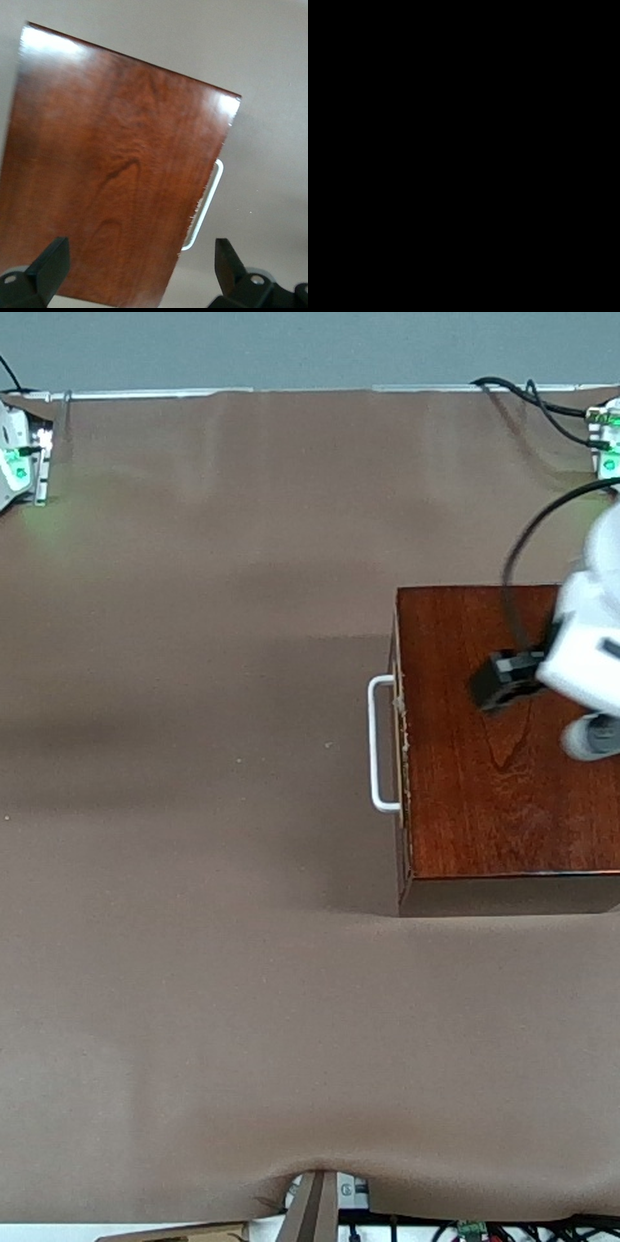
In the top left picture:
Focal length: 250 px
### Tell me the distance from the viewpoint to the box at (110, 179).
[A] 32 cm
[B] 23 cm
A

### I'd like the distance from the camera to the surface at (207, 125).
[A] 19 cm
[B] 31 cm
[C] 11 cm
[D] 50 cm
B

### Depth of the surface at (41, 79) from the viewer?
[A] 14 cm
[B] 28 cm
B

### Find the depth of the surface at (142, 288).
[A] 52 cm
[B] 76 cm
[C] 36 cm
C

